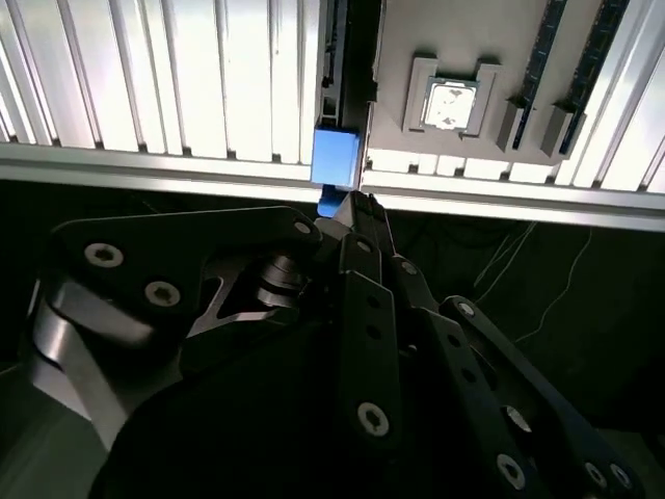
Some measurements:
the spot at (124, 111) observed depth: 0.346 m.
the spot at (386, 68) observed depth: 0.307 m.
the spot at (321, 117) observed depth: 0.185 m.
